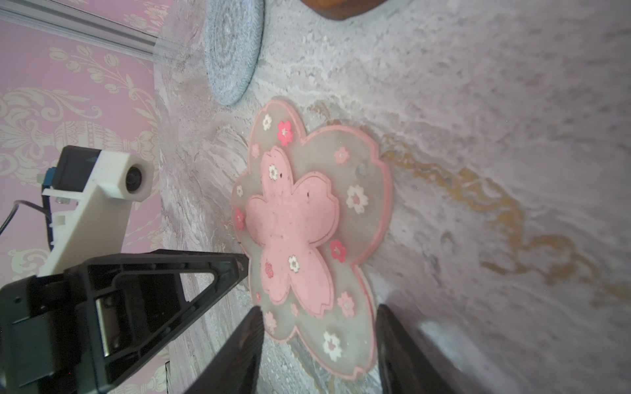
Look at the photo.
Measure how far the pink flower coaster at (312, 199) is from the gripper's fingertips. About 5.5 centimeters
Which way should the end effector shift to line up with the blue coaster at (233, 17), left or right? Left
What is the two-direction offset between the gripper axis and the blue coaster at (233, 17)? Left: 6.1 centimeters, then up: 12.3 centimeters
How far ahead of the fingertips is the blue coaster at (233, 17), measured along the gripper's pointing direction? About 14.6 centimeters
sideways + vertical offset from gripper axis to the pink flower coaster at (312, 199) Left: 0.1 centimeters, then up: 2.9 centimeters
